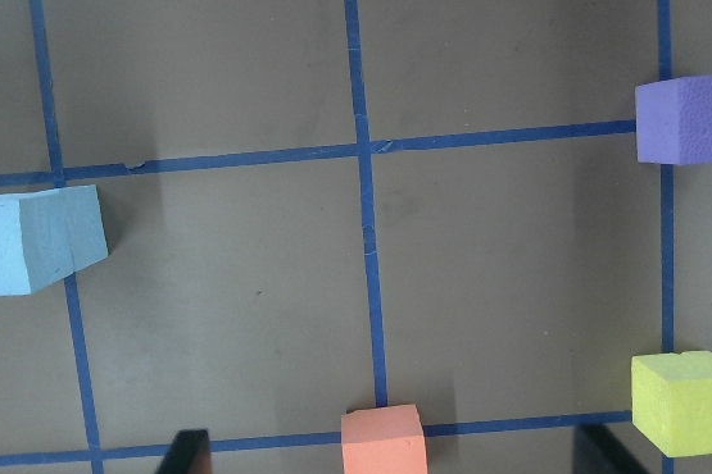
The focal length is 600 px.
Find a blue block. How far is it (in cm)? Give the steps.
Position in the image: (12, 244)
Edges: (14, 194), (23, 293)
Span in the image = sqrt((23 - 14)**2 + (293 - 194)**2) = 99 px
Real span ~ 6.2 cm
Depth = focal length * real span / span in the image = 600 * 6.2 / 99 = 37.6 cm
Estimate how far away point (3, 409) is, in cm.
50.0
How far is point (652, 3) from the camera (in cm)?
45.0
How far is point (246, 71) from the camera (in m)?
0.461
